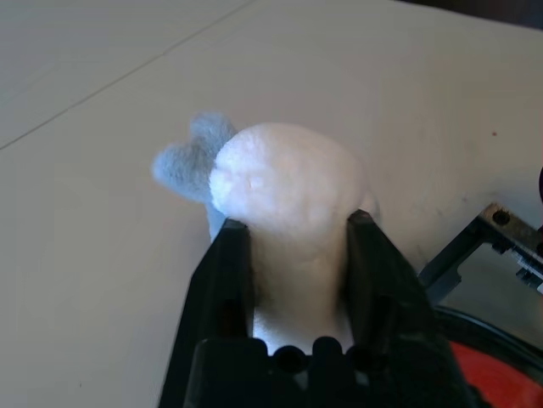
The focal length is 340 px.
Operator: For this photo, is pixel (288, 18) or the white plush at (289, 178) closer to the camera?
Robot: The white plush at (289, 178)
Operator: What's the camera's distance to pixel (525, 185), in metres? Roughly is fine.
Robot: Approx. 0.28 metres
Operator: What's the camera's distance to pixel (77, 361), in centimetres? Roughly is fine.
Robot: Approx. 19 centimetres
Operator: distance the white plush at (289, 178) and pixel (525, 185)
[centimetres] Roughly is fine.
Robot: Approx. 27 centimetres
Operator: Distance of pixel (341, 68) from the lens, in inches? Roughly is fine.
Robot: Approx. 15 inches
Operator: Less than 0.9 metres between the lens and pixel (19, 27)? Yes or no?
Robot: Yes
